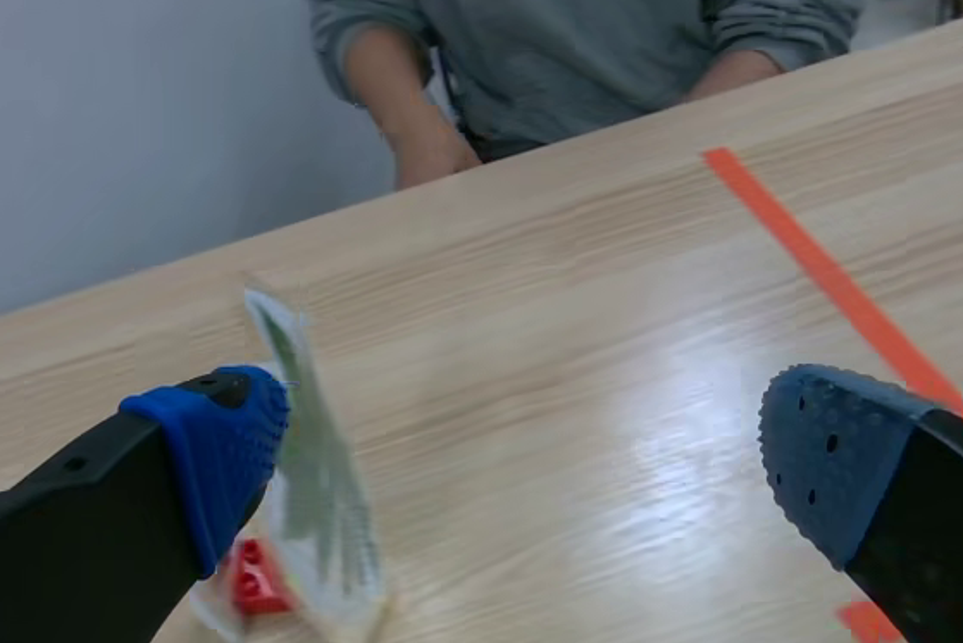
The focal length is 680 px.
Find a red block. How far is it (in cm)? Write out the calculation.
Location: (260, 593)
Endpoints: (262, 543), (262, 612)
Size in the image = 612 - 543 = 69 px
Real size ≈ 3.3 cm
Distance from the camera = focal length × real size / size in the image = 680 × 3.3 / 69 = 32.5 cm
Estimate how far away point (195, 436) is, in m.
0.09
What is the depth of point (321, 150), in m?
0.92
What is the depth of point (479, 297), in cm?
43.1
